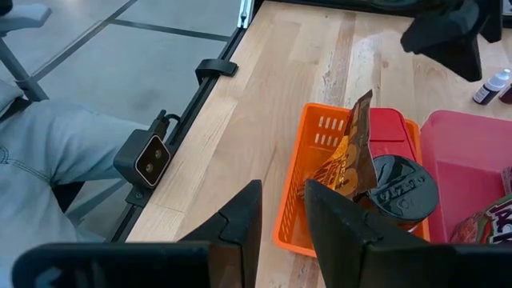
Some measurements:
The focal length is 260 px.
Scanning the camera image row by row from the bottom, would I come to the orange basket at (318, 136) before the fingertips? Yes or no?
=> No
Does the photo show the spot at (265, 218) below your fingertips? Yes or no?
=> Yes
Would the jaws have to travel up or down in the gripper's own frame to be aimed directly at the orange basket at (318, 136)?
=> Down
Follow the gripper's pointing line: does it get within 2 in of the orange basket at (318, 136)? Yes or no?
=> No
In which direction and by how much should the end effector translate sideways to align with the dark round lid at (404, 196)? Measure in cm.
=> 7.6 cm right
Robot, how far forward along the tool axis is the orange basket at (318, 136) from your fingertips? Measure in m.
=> 0.175 m
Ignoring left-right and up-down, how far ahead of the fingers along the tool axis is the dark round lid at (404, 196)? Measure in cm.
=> 3.6 cm
